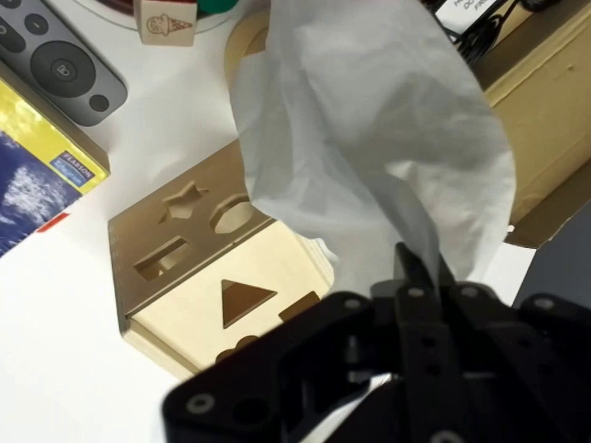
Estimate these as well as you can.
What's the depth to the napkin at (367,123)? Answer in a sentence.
From where the picture was taken, the napkin at (367,123) is about 175 millimeters away.
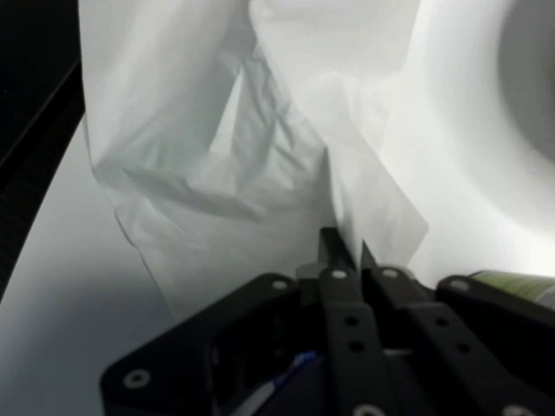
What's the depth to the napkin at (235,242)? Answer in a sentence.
From where the picture was taken, the napkin at (235,242) is about 183 millimeters away.
